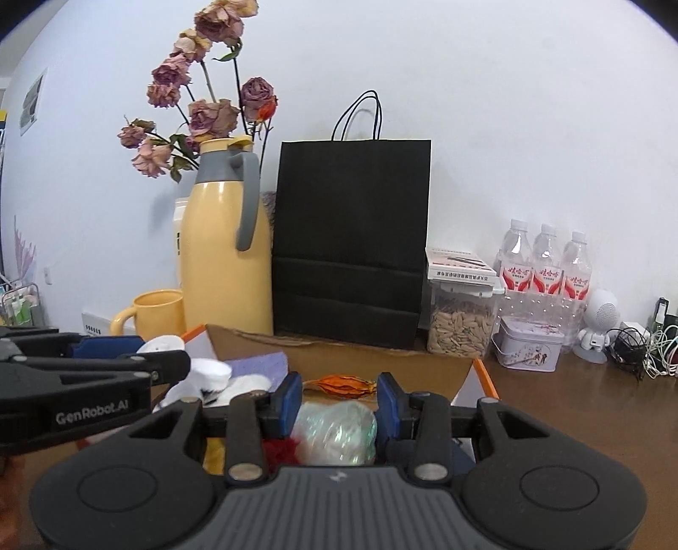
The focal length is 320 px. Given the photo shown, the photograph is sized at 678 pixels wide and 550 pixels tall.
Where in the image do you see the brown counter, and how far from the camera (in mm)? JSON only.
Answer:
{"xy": [563, 406], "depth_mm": 330}

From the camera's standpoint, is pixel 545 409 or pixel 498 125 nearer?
pixel 545 409

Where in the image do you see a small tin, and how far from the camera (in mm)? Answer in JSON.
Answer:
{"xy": [529, 345], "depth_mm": 415}

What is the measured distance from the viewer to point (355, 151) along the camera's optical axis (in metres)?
0.446

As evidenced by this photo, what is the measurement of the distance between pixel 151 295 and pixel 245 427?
1.626 feet

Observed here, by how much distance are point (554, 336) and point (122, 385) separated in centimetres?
51.8

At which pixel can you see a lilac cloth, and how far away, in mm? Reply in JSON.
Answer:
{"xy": [260, 363], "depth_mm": 355}

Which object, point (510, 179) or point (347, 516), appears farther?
point (510, 179)

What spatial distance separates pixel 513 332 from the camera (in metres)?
0.424

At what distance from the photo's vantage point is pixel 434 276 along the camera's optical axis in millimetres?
408

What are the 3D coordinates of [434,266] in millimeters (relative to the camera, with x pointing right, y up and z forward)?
(126, 52, 406)

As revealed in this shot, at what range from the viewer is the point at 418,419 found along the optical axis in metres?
0.088

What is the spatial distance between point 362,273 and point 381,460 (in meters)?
0.322

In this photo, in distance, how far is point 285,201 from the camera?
0.500 metres

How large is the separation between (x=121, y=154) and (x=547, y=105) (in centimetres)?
108.9

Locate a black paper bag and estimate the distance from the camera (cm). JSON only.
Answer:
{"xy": [351, 245], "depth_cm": 48.5}

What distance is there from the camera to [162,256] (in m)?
0.743

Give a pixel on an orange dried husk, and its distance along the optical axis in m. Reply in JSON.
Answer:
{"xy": [343, 385], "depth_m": 0.342}

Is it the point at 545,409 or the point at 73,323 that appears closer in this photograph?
the point at 545,409

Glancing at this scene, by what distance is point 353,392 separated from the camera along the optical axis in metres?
0.339

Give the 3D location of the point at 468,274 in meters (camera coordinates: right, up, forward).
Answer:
(0.173, 0.041, 0.399)

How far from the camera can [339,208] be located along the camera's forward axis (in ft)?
1.567
